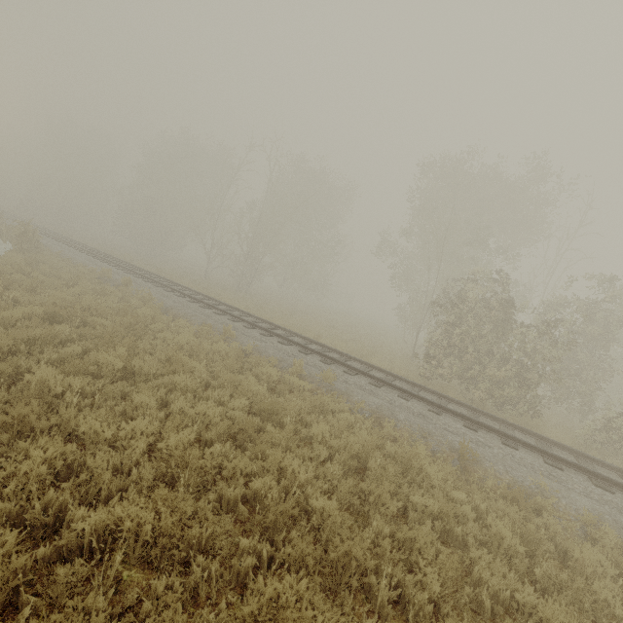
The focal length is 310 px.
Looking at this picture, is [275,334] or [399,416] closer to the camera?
[399,416]

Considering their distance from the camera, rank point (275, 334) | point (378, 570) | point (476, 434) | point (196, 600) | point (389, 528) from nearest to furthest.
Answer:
point (196, 600) → point (378, 570) → point (389, 528) → point (476, 434) → point (275, 334)

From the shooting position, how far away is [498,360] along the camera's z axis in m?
12.7

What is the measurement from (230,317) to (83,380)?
824cm

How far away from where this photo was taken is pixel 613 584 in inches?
181

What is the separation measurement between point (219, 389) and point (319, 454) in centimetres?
297

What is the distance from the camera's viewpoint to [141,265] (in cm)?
2591

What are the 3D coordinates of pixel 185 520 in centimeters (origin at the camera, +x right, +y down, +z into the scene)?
(-144, 238, 355)

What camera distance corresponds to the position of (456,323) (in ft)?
46.5

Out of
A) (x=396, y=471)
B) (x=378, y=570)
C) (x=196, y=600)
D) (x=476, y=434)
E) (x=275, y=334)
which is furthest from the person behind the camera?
(x=275, y=334)

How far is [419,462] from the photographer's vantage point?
6.44 metres

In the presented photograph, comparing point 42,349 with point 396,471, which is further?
point 42,349

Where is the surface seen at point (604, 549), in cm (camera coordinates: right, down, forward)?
(476, 386, 505)

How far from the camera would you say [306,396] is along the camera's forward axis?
7.90 m

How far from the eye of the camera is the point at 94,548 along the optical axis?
3.29 metres

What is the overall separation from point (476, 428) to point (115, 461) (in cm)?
882

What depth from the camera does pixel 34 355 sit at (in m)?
6.54

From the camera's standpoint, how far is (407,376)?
49.6 feet

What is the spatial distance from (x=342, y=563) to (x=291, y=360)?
7402 millimetres

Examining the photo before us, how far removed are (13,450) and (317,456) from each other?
463 centimetres

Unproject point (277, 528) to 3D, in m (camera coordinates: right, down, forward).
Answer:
(-0.44, 2.82, 4.05)
